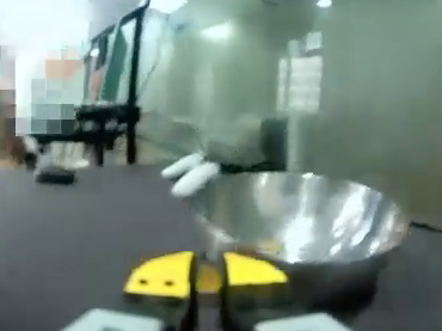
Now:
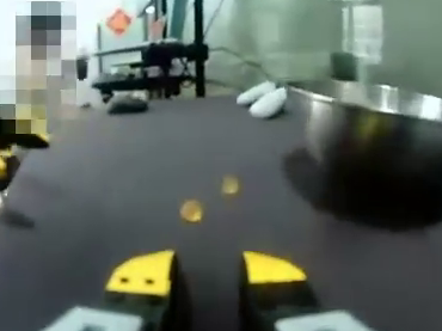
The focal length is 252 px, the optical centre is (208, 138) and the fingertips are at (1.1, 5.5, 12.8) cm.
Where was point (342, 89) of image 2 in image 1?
[259, 183]
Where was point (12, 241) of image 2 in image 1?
out of view
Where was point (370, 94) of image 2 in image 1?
[290, 184]
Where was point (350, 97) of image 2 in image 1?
[268, 189]
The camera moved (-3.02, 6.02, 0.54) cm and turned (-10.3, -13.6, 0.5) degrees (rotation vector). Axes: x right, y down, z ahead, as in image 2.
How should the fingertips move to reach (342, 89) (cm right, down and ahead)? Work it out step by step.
Match in image 1: (259, 183)
Lens distortion: too large to triangulate
Depth ≈ 27.7 cm
Right of the camera ≈ 16.6 cm
Down from the camera ≈ -6.1 cm
From the fingertips = (right, down, depth) - fingertips = (16.6, -6.1, 27.7) - (1.1, 5.5, 12.8) = (15.5, -11.6, 14.9) cm
If I closed now, would that point be between the fingertips? no
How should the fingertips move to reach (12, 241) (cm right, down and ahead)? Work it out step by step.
Match in image 1: out of view, so can't triangulate
Depth ≈ 13.8 cm
Right of the camera ≈ -15.2 cm
Down from the camera ≈ 8.0 cm
From the fingertips = (right, down, depth) - fingertips = (-15.2, 8.0, 13.8) - (1.1, 5.5, 12.8) = (-16.3, 2.5, 1.0) cm
If I closed now, would that point be between the fingertips? no
